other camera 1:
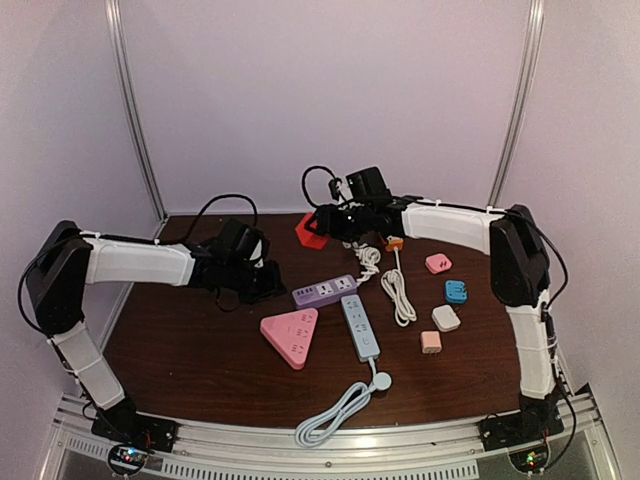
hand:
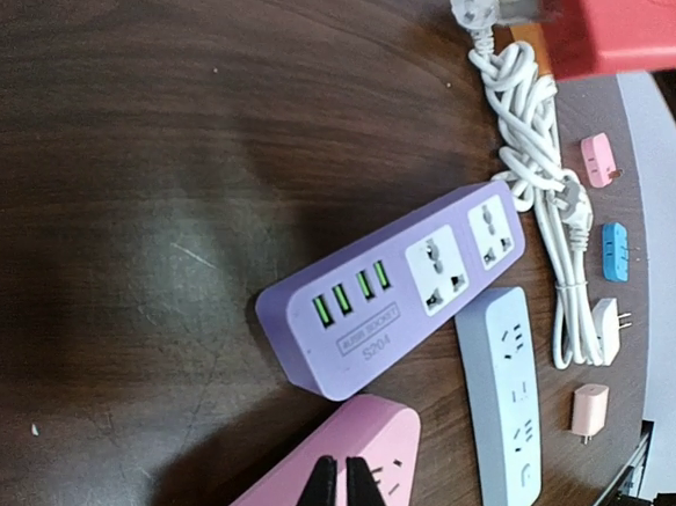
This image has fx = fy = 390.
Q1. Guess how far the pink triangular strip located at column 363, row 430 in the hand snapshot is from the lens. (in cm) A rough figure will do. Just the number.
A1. 15

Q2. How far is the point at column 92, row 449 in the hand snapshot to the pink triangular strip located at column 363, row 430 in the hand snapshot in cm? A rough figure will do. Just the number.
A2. 11

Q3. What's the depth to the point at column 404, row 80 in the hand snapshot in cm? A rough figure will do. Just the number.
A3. 22

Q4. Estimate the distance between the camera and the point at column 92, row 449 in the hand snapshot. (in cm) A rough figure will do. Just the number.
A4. 12

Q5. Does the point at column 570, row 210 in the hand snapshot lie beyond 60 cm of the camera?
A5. no

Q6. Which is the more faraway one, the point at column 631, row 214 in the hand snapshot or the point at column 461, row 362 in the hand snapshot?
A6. point at column 631, row 214 in the hand snapshot

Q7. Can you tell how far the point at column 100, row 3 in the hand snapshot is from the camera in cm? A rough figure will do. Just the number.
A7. 13

